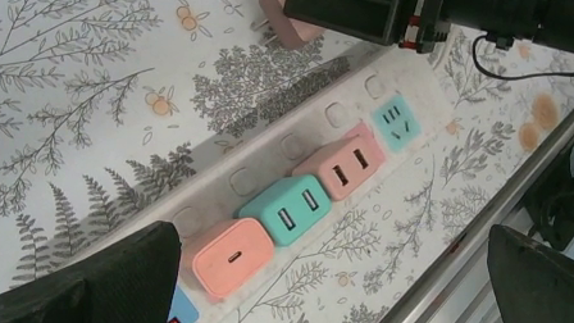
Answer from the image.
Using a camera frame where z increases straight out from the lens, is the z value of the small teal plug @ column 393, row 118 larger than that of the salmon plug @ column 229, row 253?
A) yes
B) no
A) yes
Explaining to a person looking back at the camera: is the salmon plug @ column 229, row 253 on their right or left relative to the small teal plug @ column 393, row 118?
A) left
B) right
B) right
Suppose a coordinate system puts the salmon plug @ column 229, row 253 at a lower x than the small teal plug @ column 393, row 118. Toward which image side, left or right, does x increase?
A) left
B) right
B) right
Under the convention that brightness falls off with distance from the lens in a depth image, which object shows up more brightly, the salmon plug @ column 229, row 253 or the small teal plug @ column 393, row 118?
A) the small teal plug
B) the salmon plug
B) the salmon plug
